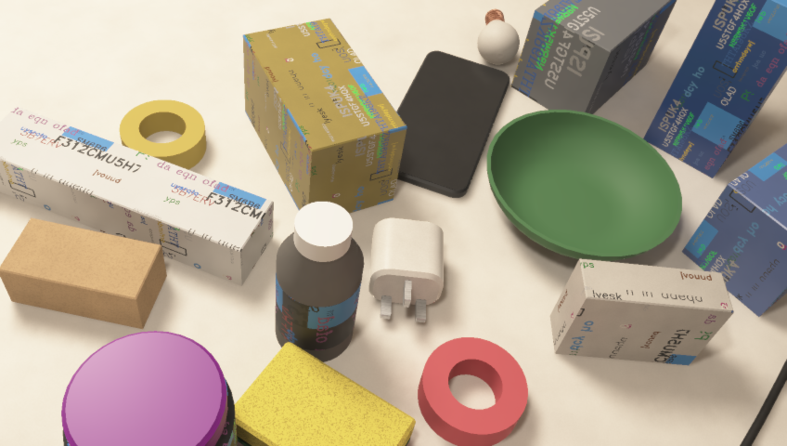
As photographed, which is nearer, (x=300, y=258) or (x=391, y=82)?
(x=300, y=258)

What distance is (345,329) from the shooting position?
0.438 m

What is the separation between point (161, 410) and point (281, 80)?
253 millimetres

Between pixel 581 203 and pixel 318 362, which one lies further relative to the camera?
pixel 581 203

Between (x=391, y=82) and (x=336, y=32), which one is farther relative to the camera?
(x=391, y=82)

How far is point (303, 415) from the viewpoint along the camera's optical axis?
0.404 m

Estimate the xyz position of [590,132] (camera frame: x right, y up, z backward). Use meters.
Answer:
(0.151, 0.069, -0.582)

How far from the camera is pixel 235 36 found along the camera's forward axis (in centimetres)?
63.9

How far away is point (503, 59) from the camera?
64.3cm

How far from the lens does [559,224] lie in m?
0.544

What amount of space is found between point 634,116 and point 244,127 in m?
0.323

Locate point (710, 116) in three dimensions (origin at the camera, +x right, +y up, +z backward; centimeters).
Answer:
(23.9, 8.0, -57.1)

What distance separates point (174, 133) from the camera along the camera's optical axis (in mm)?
558

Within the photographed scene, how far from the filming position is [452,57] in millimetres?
645

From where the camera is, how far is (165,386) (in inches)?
12.71

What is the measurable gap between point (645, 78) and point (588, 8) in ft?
0.377

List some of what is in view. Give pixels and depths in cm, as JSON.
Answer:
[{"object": "bottle", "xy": [318, 282], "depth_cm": 39.5}]

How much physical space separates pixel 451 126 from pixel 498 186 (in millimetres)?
74
